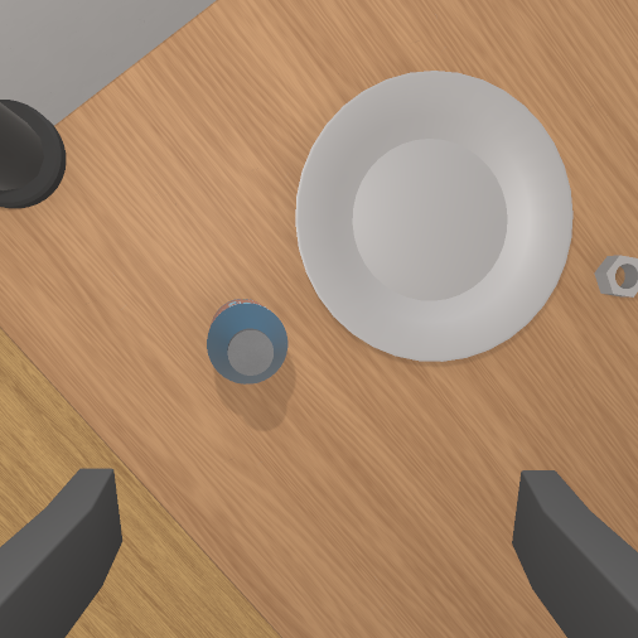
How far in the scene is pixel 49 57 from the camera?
93.5 centimetres

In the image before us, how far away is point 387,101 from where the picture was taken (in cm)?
56.4

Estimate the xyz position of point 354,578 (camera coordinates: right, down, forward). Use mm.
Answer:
(35, 256, 608)

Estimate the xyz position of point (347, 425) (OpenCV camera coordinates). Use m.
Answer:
(0.027, 0.103, 0.597)

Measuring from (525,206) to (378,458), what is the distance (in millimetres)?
285

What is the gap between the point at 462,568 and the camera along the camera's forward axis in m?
0.624

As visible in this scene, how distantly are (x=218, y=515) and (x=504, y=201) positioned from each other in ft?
1.346

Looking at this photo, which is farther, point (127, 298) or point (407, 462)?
point (407, 462)

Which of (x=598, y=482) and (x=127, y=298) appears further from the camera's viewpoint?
(x=598, y=482)

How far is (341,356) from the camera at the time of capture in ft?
1.940

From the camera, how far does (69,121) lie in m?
0.540

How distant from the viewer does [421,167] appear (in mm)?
587

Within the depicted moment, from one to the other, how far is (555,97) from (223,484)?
0.496m

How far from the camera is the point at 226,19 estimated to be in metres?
0.555

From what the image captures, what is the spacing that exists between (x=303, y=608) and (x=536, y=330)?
35.9cm

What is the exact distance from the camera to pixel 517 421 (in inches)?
24.54

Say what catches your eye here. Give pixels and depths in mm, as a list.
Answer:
- bottle (246, 343): 399 mm
- plate (434, 216): 592 mm
- nut (631, 279): 621 mm
